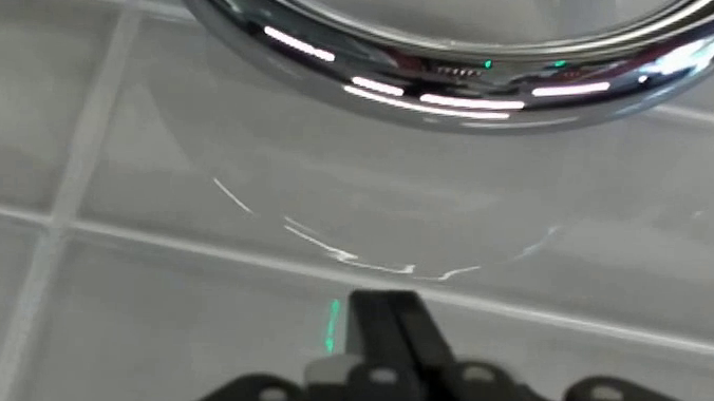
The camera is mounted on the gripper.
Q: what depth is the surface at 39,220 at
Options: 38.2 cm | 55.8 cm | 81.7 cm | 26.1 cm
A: 26.1 cm
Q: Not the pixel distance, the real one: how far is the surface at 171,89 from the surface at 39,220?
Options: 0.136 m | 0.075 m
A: 0.075 m
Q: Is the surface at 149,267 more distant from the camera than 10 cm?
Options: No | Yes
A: Yes
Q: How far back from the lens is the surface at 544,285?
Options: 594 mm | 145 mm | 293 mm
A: 293 mm
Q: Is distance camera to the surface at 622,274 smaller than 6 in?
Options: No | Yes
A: No
